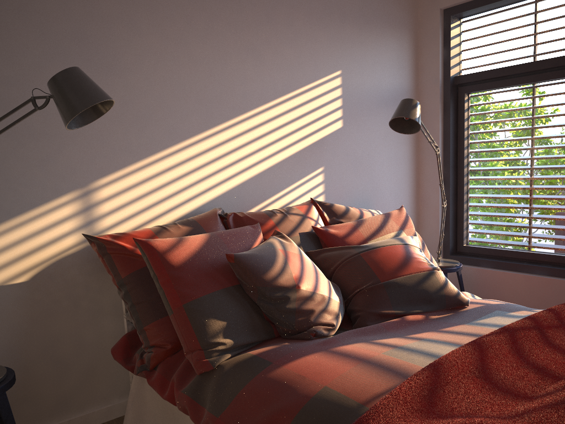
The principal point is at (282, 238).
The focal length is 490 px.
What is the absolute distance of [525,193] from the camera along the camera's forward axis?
3514 millimetres

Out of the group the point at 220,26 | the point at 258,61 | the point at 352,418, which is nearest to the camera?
the point at 352,418

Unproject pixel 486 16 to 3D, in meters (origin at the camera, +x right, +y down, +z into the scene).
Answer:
(1.49, -1.62, 3.57)

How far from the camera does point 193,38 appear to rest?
103 inches

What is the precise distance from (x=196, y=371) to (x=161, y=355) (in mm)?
247

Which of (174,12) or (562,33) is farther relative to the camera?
(562,33)

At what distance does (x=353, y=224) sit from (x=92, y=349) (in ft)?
5.03

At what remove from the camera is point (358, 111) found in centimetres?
347

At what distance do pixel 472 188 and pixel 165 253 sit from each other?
2.72 metres

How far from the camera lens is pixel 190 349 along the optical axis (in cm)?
193

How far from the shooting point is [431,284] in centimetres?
230

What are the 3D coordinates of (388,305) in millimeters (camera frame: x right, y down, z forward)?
(481, 304, 2225)

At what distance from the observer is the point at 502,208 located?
366 centimetres

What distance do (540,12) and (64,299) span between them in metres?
3.45

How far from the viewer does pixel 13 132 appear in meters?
2.11

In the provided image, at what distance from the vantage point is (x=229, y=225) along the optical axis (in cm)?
258

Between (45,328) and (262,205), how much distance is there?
1369 mm

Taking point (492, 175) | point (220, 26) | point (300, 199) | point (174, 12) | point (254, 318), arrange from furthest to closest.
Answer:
point (492, 175), point (300, 199), point (220, 26), point (174, 12), point (254, 318)

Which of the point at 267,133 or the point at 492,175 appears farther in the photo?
the point at 492,175

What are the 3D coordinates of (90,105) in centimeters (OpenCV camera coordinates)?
(-65, -45, 164)

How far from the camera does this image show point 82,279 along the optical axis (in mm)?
2352

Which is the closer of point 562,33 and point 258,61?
point 258,61

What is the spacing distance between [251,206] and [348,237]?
629mm
